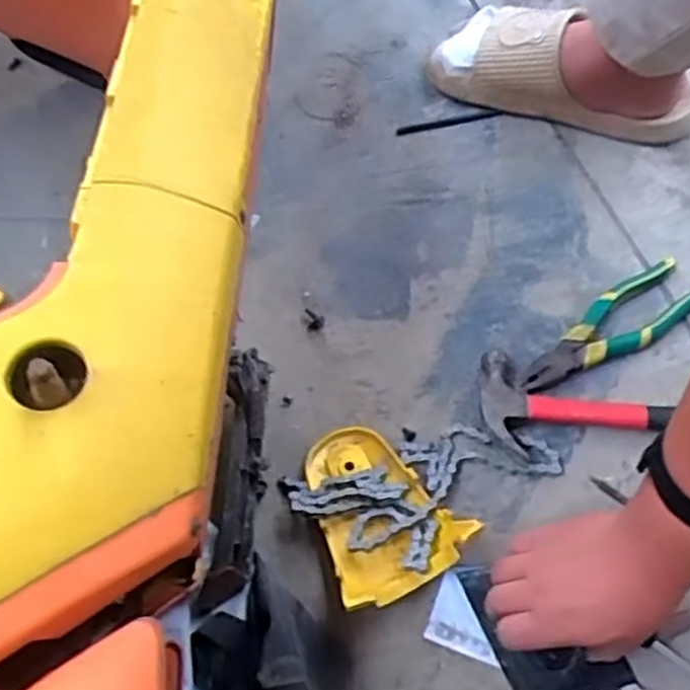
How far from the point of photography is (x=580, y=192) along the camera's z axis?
0.786m

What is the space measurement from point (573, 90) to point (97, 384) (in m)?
0.554

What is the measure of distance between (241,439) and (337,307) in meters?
0.173

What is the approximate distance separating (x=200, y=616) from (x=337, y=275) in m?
0.334

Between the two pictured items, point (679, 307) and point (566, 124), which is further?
point (566, 124)

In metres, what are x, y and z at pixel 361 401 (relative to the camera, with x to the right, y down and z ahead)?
(0.015, 0.051, 0.699)

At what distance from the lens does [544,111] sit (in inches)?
31.66

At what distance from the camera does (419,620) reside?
2.060 ft

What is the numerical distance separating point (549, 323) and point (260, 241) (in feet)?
0.953

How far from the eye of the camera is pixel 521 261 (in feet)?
2.475

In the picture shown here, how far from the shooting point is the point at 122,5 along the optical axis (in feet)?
2.305

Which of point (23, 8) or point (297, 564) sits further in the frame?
point (23, 8)

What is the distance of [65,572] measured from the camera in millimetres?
400

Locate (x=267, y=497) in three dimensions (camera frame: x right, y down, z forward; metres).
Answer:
(-0.065, 0.130, 0.667)

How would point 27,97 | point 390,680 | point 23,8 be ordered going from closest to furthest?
1. point 390,680
2. point 23,8
3. point 27,97

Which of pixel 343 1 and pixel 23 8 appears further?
pixel 343 1

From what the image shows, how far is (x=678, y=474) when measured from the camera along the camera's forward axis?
42.3 cm

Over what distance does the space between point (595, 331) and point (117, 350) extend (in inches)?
17.10

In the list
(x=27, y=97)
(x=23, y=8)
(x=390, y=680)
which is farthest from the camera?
(x=27, y=97)

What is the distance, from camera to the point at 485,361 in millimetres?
681

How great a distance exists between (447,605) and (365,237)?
0.356m

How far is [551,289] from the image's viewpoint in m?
0.740

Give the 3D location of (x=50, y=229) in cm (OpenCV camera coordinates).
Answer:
(-29.9, -11.7, 79.8)
